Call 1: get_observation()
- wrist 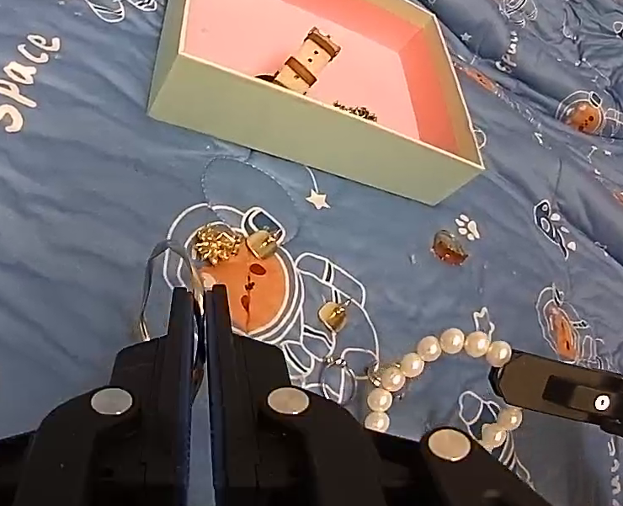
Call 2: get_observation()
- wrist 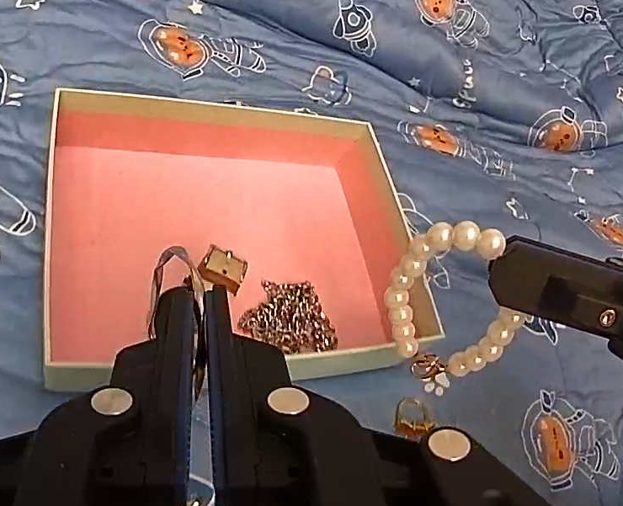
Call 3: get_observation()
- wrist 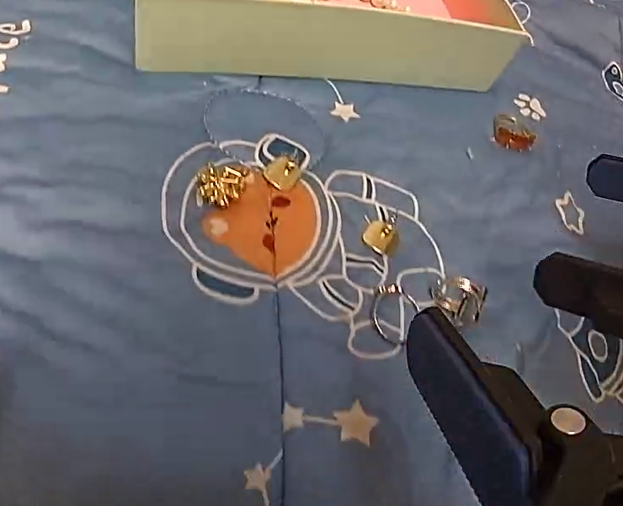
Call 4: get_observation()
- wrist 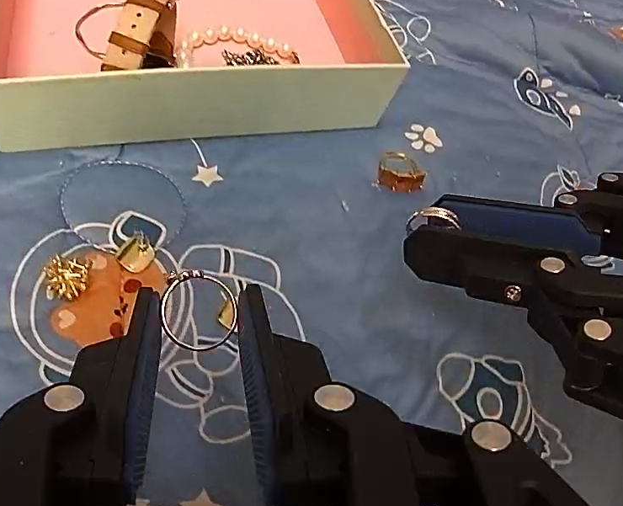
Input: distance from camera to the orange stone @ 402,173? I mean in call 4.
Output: From the lens, the orange stone @ 402,173 is about 9.8 in away.
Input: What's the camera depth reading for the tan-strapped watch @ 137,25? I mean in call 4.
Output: Along the camera's viewing axis, the tan-strapped watch @ 137,25 is 7.6 in out.
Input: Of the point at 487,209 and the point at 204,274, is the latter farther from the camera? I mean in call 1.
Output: no
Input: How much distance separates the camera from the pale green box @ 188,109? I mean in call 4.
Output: The camera is separated from the pale green box @ 188,109 by 8.5 in.
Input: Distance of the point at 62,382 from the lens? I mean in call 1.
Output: The picture puts the point at 62,382 at a depth of 5.7 in.
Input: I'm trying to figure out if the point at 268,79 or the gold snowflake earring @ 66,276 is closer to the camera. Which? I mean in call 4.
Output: Between the point at 268,79 and the gold snowflake earring @ 66,276, the one more in the foreground is the gold snowflake earring @ 66,276.
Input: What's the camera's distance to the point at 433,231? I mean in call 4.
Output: Along the camera's viewing axis, the point at 433,231 is 6.1 in out.
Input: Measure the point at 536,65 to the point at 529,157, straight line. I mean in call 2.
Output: The distance from the point at 536,65 to the point at 529,157 is 6.1 in.
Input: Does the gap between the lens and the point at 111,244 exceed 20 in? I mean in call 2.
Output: no
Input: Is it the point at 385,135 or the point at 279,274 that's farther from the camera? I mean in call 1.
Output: Between the point at 385,135 and the point at 279,274, the more distant from the lens is the point at 385,135.
